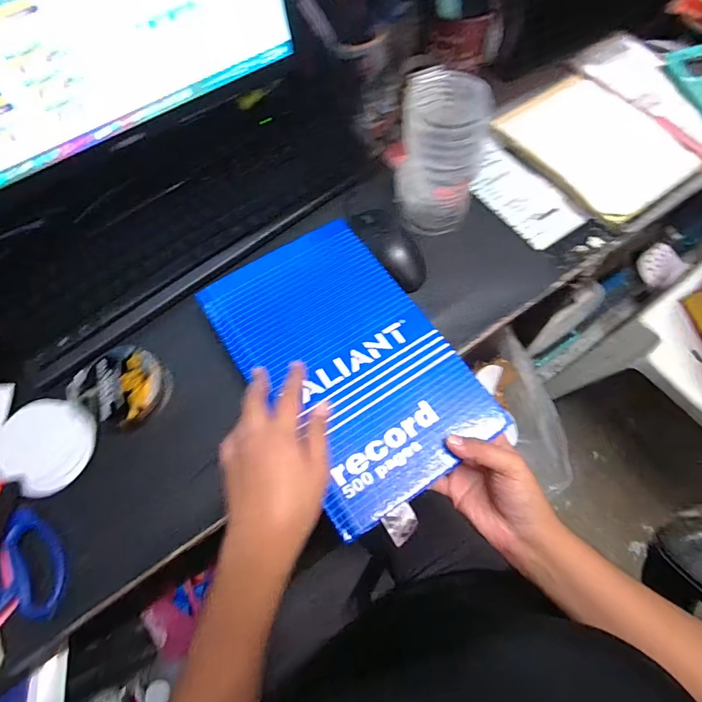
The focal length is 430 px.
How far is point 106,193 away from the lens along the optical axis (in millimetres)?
452

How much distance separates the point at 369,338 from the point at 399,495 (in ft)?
0.485

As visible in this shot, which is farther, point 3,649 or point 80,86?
point 80,86

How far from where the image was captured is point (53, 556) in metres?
0.373

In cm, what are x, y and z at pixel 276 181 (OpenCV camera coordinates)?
(-9.0, -20.4, 51.7)

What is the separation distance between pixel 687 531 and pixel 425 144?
470 mm

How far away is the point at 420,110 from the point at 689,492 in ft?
3.795

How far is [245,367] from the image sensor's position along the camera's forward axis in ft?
1.319

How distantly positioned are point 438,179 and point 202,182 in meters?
0.265

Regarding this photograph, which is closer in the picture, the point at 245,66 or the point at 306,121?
the point at 245,66

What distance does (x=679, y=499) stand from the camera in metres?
1.042

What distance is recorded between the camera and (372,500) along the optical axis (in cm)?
35.1

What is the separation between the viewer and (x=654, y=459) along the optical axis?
1.056m

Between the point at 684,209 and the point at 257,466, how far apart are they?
52.06 inches

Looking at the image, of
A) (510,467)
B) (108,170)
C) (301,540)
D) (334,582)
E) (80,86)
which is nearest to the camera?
(301,540)

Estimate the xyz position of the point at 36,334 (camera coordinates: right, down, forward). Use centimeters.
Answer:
(-31.7, -1.6, 43.7)

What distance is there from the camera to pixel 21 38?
0.361 m

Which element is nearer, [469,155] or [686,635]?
[686,635]

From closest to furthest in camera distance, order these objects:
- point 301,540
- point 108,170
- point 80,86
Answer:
point 301,540 → point 80,86 → point 108,170

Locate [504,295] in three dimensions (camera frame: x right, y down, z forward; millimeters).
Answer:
(172, -62, 475)

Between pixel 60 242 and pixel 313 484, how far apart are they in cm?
35.7

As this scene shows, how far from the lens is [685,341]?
0.733m

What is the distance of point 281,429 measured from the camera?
13.19 inches
